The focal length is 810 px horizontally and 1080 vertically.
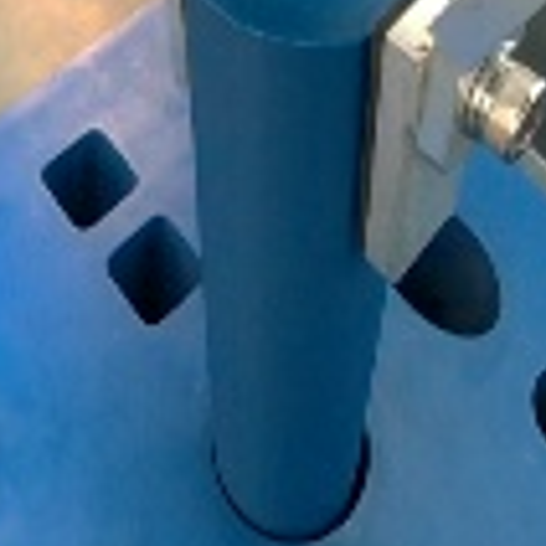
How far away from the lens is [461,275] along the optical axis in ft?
0.88

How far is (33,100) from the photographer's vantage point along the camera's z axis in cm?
25.8

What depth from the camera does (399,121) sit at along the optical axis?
11.6 cm

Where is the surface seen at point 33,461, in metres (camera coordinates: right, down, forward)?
(-0.063, 0.037, 0.209)

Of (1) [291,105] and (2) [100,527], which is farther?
(2) [100,527]

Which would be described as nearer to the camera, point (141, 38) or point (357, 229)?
point (357, 229)

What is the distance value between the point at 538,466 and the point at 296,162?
0.13 metres

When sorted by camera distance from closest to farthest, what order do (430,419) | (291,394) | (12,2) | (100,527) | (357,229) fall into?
(357,229), (291,394), (100,527), (430,419), (12,2)

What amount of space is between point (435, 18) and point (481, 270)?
0.16m

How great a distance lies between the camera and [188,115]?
262mm

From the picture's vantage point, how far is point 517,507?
0.22m

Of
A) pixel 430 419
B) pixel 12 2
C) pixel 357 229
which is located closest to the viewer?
pixel 357 229

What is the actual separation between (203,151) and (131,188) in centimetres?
12.4

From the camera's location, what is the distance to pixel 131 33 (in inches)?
10.79

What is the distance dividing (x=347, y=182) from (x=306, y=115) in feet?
0.05

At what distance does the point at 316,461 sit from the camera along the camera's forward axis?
178mm

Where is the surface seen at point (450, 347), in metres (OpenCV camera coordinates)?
(0.052, 0.017, 0.237)

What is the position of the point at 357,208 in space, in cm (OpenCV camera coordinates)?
(1.4, -0.8, 13.4)

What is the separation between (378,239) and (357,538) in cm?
9.8

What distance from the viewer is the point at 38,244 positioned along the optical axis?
0.24m

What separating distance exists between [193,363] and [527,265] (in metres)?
0.11

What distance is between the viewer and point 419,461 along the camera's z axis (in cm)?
22.1

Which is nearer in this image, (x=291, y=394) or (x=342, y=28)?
(x=342, y=28)
